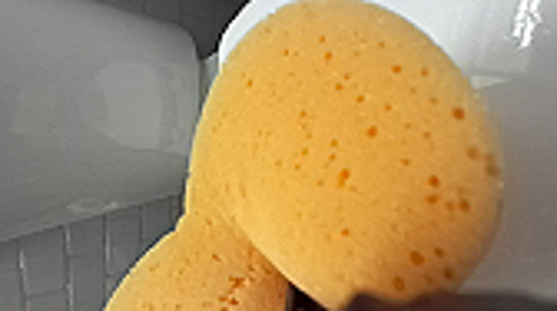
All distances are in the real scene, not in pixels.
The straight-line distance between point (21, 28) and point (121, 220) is 17.9 in.
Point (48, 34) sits 16.1 in from the camera.
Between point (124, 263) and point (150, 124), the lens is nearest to point (150, 124).
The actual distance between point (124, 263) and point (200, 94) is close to 19.4 in.
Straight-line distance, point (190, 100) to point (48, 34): 8.8 in.
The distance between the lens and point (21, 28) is 15.3 in.
